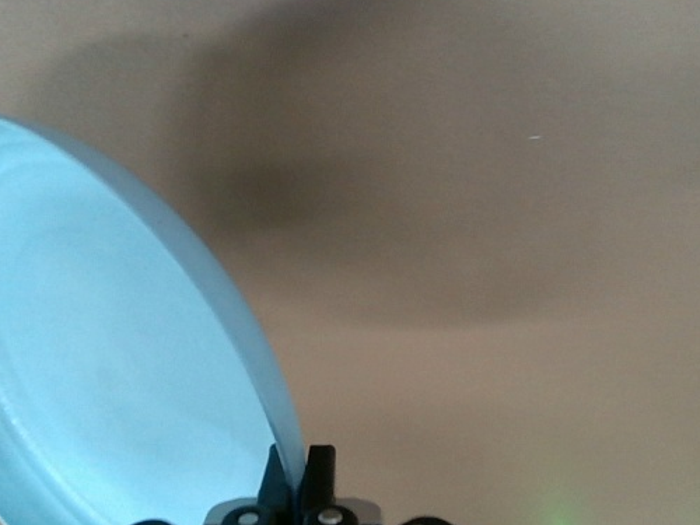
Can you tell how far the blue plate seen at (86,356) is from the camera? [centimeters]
19.8 centimeters

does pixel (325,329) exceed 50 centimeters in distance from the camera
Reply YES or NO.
NO

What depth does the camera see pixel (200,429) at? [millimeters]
189 millimeters

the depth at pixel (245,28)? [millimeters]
252 millimeters

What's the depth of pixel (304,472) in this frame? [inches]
5.6 inches

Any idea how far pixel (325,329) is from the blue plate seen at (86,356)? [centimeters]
18.9 centimeters

